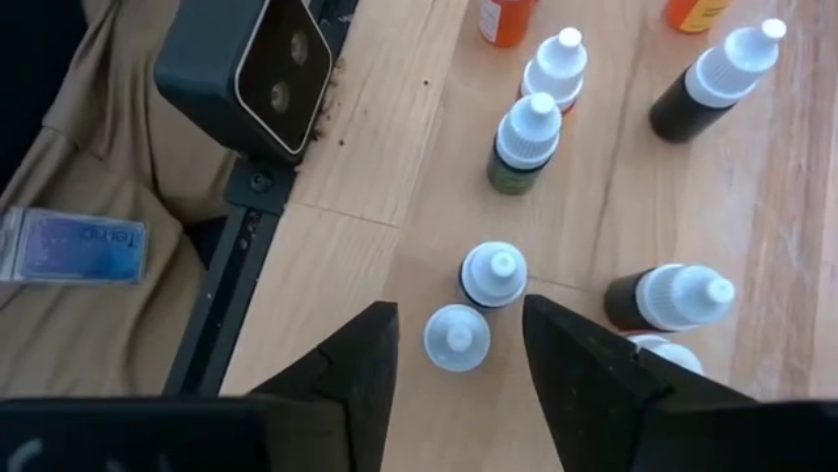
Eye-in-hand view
Must the bottle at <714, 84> go left or right to be in the horizontal centre of the picture? Return JSON. Answer: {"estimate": "left"}
Based on the photo, is the white cap at <458, 336> too wide to grip with fingers that open to 40 mm? Return JSON. Answer: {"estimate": false}
In the photo, is the bottle further right or further left than the white cap at <458, 336>? Return JSON. Answer: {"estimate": "right"}
Vertically in the frame, which direction is the white cap at <458, 336> from the bottle: down or up? Return JSON. Answer: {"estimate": "down"}
